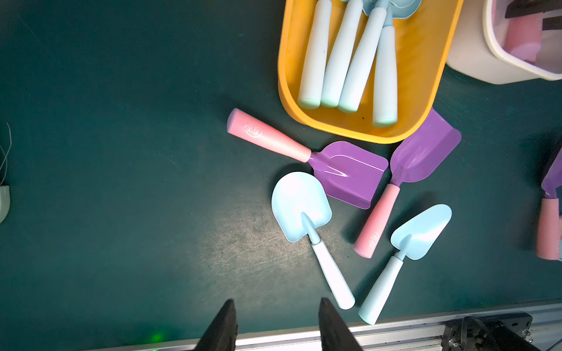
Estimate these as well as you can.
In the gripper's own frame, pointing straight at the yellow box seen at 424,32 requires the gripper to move up.
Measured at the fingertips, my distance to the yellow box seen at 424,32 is 28.6 cm.
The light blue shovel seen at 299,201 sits 17.1 cm from the gripper's fingertips.
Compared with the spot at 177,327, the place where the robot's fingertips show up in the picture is higher.
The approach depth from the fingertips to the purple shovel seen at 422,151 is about 20.7 cm.
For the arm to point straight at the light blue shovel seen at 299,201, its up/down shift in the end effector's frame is 4.9 cm down.
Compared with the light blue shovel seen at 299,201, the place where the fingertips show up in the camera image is lower.
